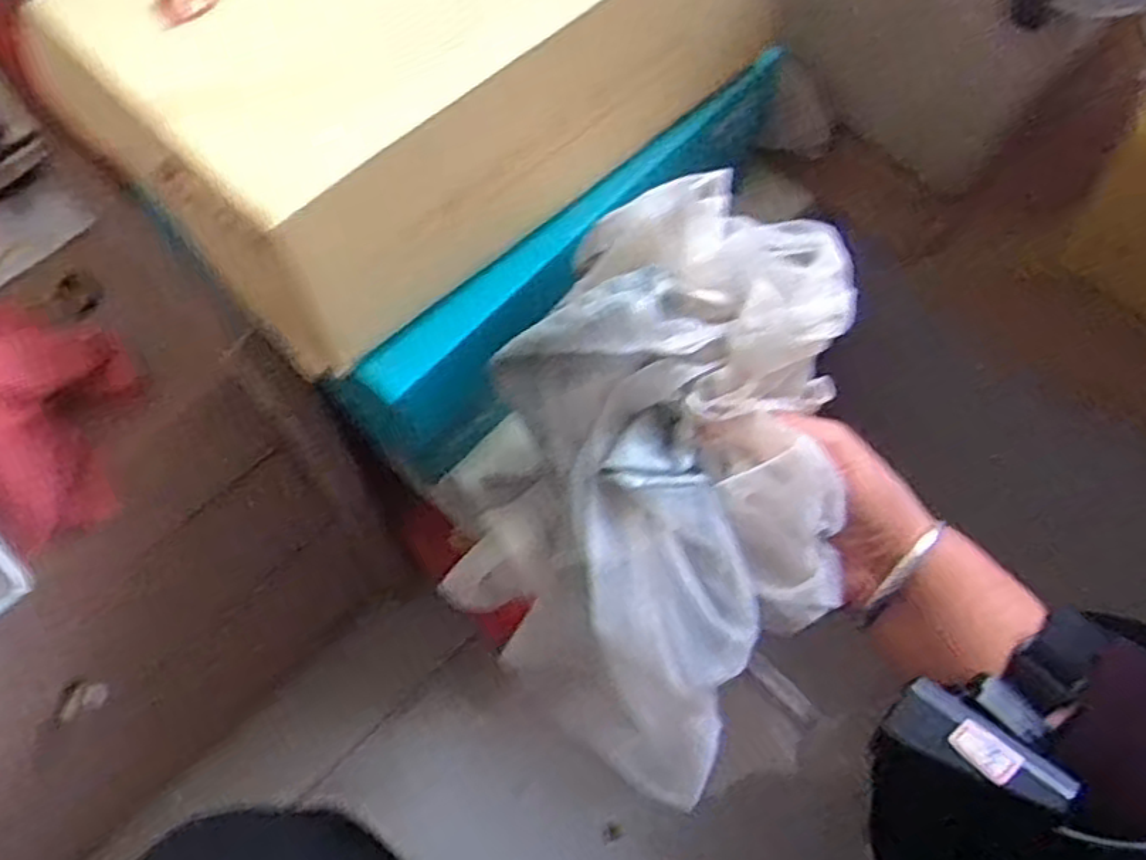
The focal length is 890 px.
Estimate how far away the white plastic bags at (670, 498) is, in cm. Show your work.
Edges: (690, 173), (690, 811)
Actual span: about 28.6 cm
Span in the image = 811 - 173 = 638 px
Distance from the camera = focal length * actual span / span in the image = 890 * 28.6 / 638 = 39.9 cm
